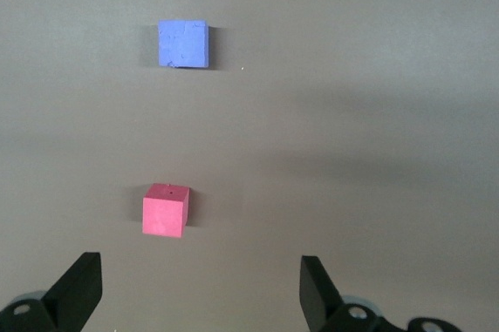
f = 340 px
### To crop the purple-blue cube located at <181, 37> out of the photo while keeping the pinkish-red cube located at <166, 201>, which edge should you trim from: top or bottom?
top

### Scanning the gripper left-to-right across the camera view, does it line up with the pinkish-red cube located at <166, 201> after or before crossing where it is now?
before

